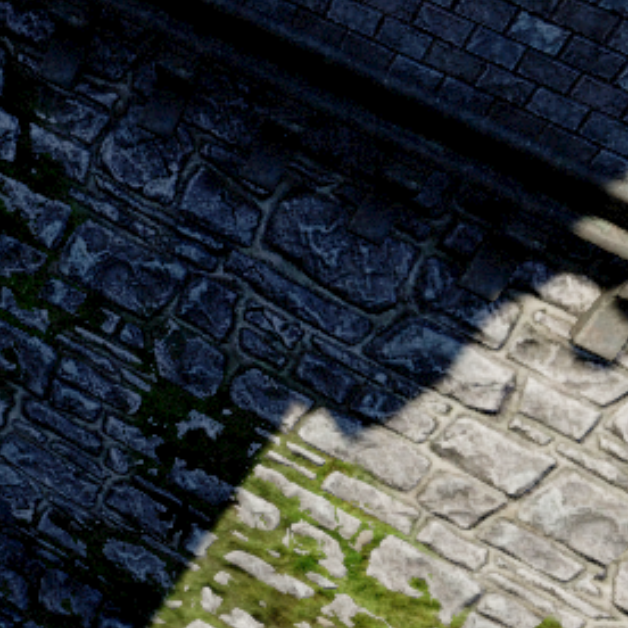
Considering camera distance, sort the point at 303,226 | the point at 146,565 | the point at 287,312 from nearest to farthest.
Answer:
1. the point at 303,226
2. the point at 287,312
3. the point at 146,565

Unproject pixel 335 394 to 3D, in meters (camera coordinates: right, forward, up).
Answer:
(0.13, 7.34, -0.75)

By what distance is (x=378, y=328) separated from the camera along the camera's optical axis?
6.92 meters

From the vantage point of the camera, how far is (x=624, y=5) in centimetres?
497

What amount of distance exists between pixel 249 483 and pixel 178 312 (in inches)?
83.9

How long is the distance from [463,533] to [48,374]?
14.9ft

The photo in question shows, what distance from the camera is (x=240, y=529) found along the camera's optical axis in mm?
8413

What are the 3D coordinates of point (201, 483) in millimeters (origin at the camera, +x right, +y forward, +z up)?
(-1308, 8183, -1862)

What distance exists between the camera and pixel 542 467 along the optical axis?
7.40 metres

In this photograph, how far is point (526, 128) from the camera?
541 centimetres

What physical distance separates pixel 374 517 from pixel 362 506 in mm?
171

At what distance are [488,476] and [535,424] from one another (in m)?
0.74

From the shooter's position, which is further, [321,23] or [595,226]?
[595,226]

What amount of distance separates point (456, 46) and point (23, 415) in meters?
6.05

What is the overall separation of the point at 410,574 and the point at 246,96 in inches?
208

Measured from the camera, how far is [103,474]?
8365 mm

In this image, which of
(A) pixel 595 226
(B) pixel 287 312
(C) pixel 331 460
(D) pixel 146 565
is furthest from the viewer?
(D) pixel 146 565

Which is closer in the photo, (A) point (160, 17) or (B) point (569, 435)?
(A) point (160, 17)

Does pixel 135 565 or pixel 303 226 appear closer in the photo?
pixel 303 226

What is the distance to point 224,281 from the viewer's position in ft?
22.6

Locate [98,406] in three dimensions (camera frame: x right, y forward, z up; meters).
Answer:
(-2.41, 7.88, -1.02)

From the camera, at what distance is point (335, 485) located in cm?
789

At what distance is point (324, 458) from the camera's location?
25.4 feet
